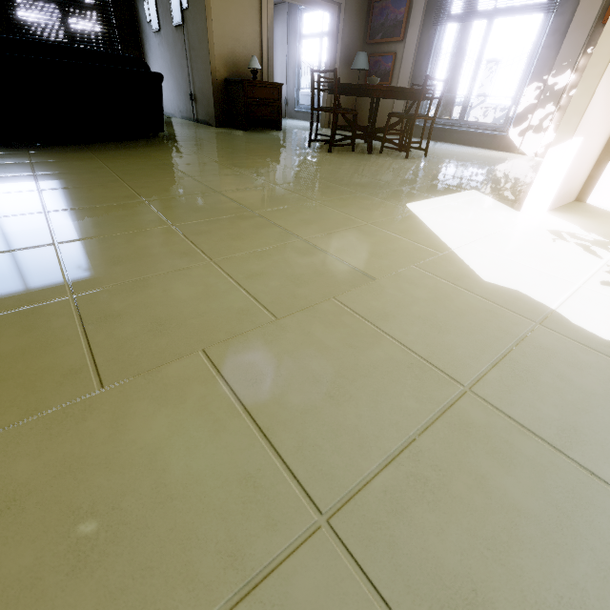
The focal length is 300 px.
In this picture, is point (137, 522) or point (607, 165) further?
point (607, 165)

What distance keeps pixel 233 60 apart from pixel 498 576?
7426 millimetres

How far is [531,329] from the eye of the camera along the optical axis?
1039 millimetres

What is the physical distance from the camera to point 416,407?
29.1 inches

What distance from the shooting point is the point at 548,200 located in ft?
7.32

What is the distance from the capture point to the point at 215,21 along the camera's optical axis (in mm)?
5270

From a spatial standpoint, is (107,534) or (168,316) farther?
(168,316)

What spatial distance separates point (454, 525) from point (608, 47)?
8.49 ft

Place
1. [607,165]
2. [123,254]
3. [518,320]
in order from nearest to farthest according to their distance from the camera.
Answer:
[518,320], [123,254], [607,165]

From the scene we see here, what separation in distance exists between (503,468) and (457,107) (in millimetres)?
15699

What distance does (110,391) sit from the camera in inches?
28.4

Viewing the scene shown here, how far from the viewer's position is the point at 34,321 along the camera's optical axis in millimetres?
911

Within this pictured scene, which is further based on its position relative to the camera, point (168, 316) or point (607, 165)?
point (607, 165)

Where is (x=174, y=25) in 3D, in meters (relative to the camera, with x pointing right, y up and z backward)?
(-2.58, 5.54, -6.04)

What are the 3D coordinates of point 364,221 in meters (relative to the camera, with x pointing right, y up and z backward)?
(0.36, 0.51, -1.86)

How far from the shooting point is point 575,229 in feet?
6.58

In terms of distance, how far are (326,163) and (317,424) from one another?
336cm

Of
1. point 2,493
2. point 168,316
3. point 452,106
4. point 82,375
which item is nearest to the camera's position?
point 2,493

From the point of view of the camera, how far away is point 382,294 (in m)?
1.16

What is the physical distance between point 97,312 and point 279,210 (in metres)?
1.26

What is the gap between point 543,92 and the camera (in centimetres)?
499

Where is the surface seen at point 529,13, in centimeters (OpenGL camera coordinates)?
(360, 467, -489)

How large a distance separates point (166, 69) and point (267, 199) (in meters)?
7.45
